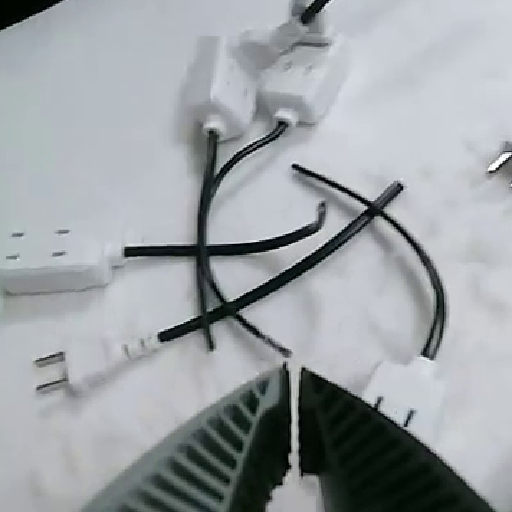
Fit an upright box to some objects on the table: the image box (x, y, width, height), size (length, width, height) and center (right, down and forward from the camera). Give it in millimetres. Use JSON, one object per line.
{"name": "black cable", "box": [196, 131, 23, 220], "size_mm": [102, 8, 15], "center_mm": [-22, -10, 299]}

